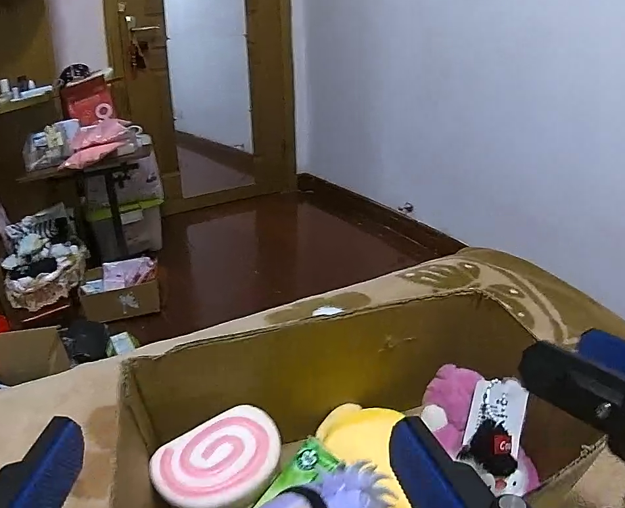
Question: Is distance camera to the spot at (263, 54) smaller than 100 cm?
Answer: No.

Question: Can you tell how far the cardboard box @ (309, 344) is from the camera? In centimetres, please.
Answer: Its depth is about 24.2 cm.

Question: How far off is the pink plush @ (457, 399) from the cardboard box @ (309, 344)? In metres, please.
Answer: Close to 0.102 m.

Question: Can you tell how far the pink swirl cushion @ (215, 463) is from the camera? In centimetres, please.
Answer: Close to 19.8 cm.

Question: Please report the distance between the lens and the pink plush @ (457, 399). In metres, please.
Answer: Looks like 0.232 m.

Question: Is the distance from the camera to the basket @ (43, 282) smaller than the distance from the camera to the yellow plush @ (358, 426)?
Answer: No.

